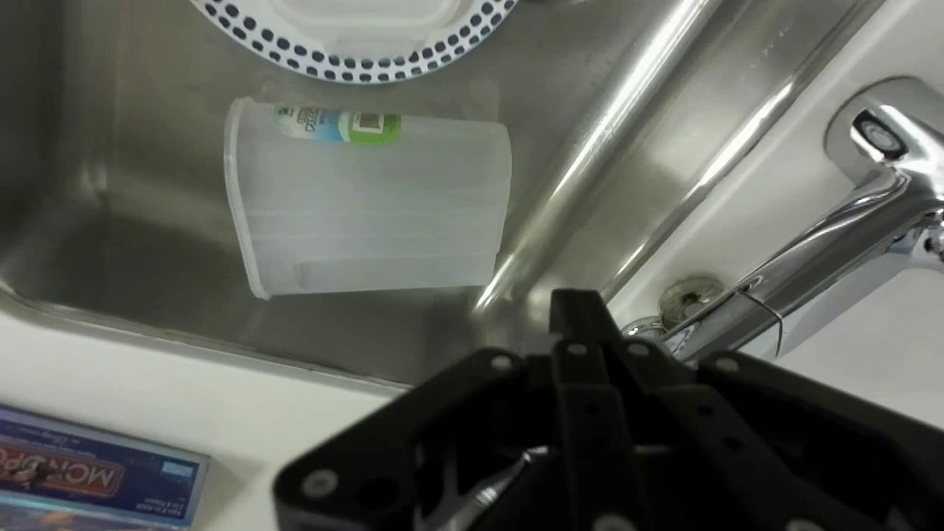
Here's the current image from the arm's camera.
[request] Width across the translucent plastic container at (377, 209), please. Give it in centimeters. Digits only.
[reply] 20.7
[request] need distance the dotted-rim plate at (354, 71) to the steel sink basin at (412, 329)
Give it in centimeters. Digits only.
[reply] 25.0
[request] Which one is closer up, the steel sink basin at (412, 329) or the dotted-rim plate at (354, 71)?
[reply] dotted-rim plate
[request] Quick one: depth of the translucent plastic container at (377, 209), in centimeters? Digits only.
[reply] 41.7
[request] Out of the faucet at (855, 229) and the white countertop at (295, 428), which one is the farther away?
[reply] white countertop
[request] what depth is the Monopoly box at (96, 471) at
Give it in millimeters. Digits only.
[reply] 459
